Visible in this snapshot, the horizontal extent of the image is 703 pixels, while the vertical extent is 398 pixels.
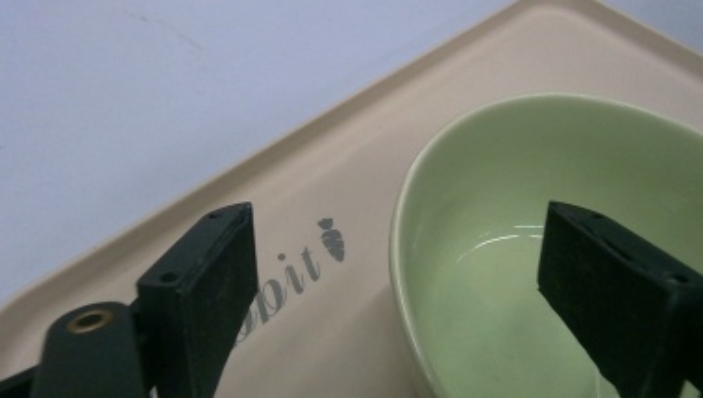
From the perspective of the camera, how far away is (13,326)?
129 millimetres

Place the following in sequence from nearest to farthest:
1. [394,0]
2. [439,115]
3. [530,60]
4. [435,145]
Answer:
[435,145] < [439,115] < [530,60] < [394,0]

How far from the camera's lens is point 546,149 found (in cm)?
13.7

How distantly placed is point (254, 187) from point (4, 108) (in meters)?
0.127

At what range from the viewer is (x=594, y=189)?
0.142 meters

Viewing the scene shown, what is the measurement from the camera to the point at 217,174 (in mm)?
162

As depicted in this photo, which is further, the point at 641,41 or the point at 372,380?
the point at 641,41

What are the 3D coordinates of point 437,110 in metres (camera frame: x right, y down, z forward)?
(0.045, -0.046, 0.210)

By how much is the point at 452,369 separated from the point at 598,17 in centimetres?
26.1

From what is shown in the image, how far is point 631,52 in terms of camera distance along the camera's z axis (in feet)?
0.851

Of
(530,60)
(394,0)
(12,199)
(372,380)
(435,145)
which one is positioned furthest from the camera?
(394,0)

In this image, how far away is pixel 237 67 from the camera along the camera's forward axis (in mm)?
218

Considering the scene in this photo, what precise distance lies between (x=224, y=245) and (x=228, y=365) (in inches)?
2.86

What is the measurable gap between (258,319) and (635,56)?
28.0cm

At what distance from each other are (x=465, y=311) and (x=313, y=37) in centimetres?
17.6

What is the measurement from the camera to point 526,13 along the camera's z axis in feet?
0.880

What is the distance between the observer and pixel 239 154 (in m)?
0.186

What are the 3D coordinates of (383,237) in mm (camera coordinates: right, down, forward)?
(13, 16, 166)

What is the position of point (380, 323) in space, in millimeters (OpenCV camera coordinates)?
(10, 45, 146)

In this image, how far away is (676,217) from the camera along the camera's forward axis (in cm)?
13.0

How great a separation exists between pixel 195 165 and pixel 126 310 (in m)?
0.122

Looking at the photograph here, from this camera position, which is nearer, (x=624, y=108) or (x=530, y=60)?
(x=624, y=108)
